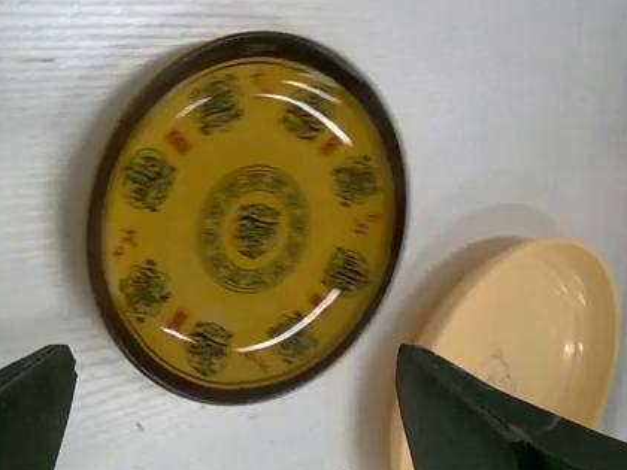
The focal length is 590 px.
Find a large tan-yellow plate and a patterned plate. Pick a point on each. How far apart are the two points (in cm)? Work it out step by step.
Large tan-yellow plate: at (529, 323), depth ≈ 36.8 cm
Patterned plate: at (247, 203), depth ≈ 24.3 cm
Offset across the image ≈ 18.6 cm
Depth offset = 36.8 - 24.3 = 12.5 cm
Distance = sqrt(offset across the image^2 + depth offset^2) = sqrt(18.6^2 + 12.5^2) = 22.4 cm
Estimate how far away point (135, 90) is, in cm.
21.0
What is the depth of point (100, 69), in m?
0.202
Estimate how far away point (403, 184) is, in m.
0.269
